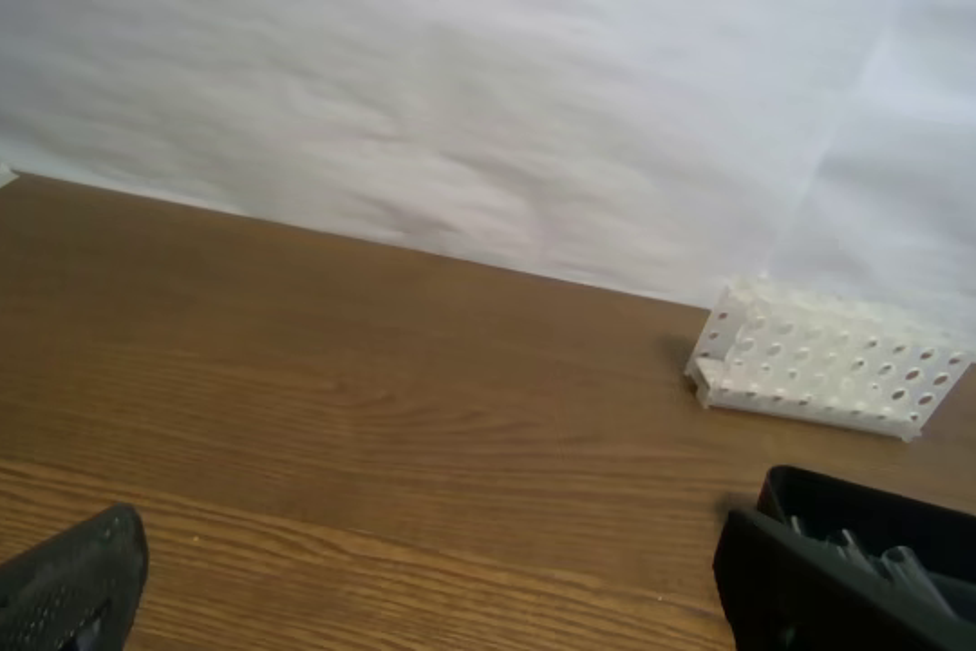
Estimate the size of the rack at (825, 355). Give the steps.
Physical size: about 18.8 cm
Edge pixels: (700, 336), (957, 380)
Size in the image = sqrt((957 - 700)^2 + (380 - 336)^2) = 261 px
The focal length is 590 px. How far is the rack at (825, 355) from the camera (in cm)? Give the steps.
Distance from the camera = focal length * physical size / size in the image = 590 * 18.8 / 261 = 42.5 cm
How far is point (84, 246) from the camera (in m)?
0.530
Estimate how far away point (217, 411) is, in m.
0.371
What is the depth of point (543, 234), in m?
0.617
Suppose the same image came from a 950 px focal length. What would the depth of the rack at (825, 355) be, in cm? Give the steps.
Distance from the camera = focal length * physical size / size in the image = 950 * 18.8 / 261 = 68.4 cm
